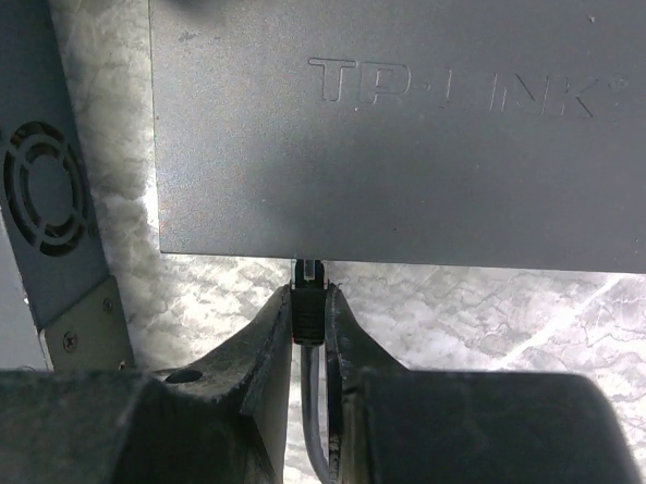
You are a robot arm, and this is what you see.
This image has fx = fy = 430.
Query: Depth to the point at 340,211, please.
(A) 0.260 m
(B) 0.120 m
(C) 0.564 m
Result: B
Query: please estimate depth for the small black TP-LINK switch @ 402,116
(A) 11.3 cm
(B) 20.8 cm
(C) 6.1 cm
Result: A
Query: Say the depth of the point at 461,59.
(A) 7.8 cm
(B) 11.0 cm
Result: B
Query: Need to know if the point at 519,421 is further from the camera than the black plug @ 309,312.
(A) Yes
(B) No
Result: B
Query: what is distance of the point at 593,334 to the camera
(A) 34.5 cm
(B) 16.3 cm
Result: B
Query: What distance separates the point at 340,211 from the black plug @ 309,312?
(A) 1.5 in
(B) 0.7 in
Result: A
